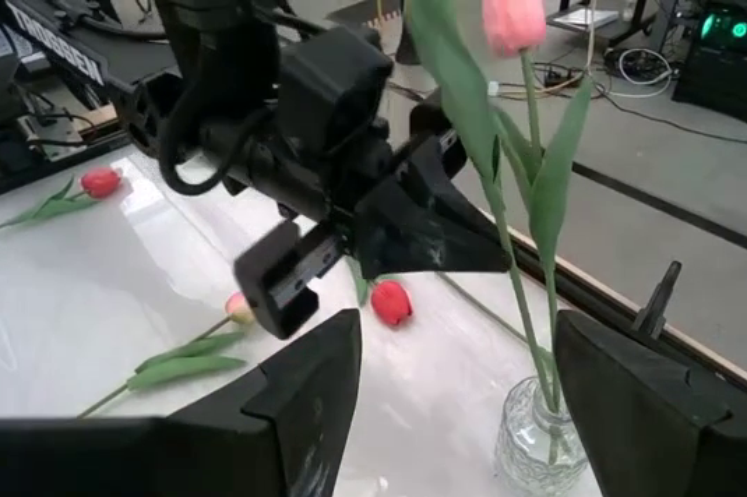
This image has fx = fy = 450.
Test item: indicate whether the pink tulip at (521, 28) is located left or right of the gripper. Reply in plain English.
The side of the gripper that the pink tulip at (521, 28) is on is the right.
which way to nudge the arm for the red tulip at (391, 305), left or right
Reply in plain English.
To bring the tool in line with the red tulip at (391, 305), nudge it left.
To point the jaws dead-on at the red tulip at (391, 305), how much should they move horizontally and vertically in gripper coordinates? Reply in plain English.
The in-plane displacement from the gripper axis to the red tulip at (391, 305) amounts to 3.6 centimetres left and 14.4 centimetres down.
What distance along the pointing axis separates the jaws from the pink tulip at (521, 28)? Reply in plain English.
Moving straight along its axis, the tool tip reaches the level of the pink tulip at (521, 28) after 15.1 centimetres.
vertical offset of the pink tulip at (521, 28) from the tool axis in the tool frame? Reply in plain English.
In the wrist camera image, the vertical offset of the pink tulip at (521, 28) from the gripper's pointing line is 8.3 centimetres up.
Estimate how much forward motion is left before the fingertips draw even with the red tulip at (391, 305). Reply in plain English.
Only counting the approach direction, the red tulip at (391, 305) is forward of the fingertip plane by 29.7 centimetres.
